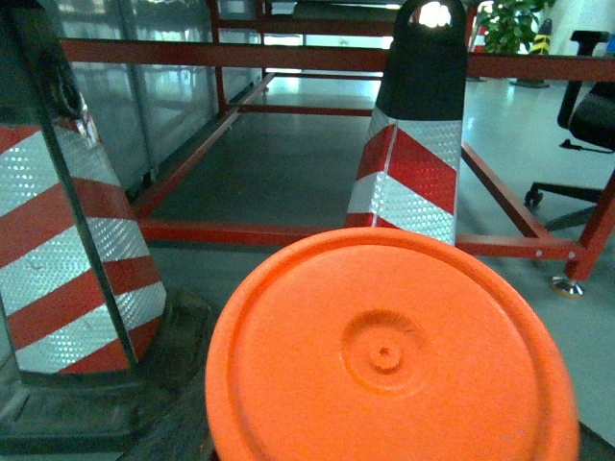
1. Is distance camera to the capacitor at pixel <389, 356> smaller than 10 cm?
yep
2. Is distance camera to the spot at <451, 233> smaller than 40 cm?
nope
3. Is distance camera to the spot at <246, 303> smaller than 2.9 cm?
nope
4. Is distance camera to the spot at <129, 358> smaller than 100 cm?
yep
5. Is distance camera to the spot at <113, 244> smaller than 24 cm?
nope
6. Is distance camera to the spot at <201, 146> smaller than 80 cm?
nope
